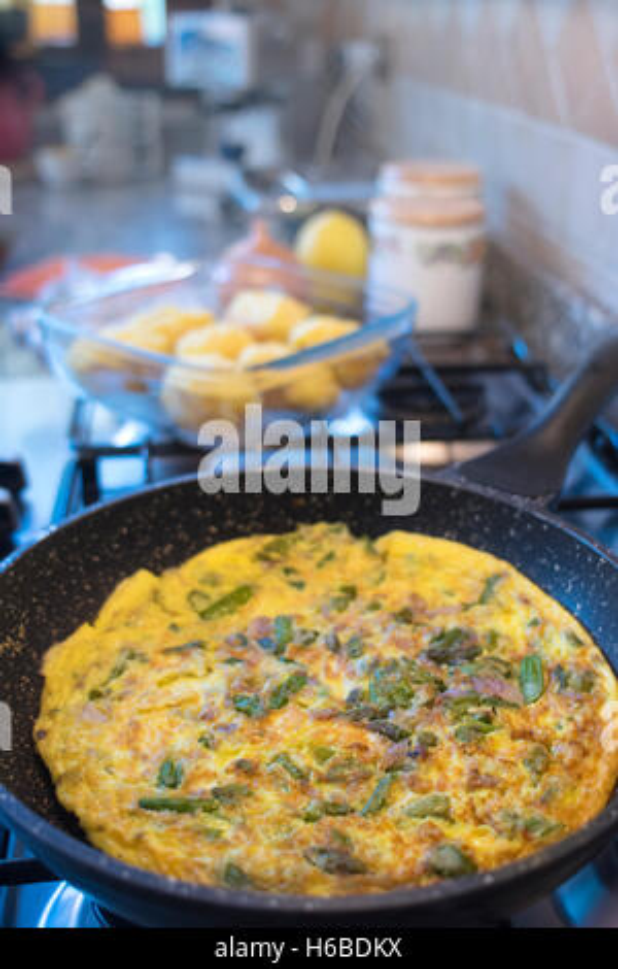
Prompt: is the glass baking dish nearer to camera compared to the jar lid near (429, 211)
(A) Yes
(B) No
Response: A

Prompt: In this photo, does the lemon lie less than 200 centimetres from the point the shot was taken from?
(A) No
(B) Yes
Response: B

Prompt: nearer the camera? the spot at pixel (565, 702) or the spot at pixel (616, 120)
(A) the spot at pixel (616, 120)
(B) the spot at pixel (565, 702)
Response: B

Prompt: What depth does the camera see the spot at pixel (124, 357) at?
(A) 55.8 centimetres
(B) 101.5 centimetres
Response: B

